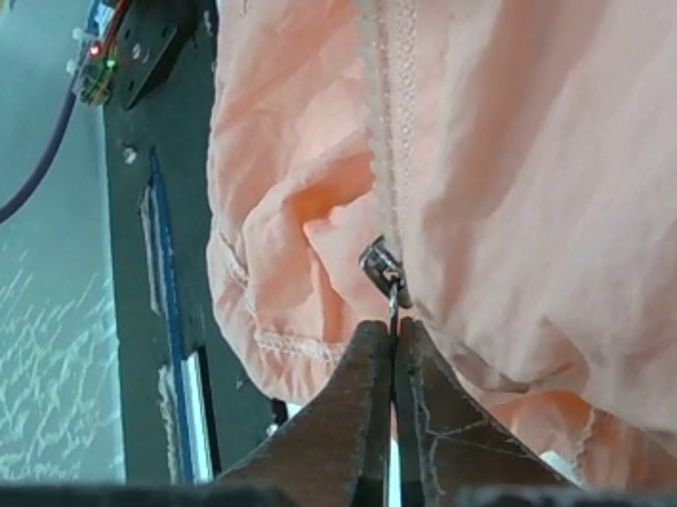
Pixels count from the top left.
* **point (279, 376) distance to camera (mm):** 278
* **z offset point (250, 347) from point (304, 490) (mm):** 218
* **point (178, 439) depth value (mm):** 332
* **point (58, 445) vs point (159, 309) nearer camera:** point (159, 309)
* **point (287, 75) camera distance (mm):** 294
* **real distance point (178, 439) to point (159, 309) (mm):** 63
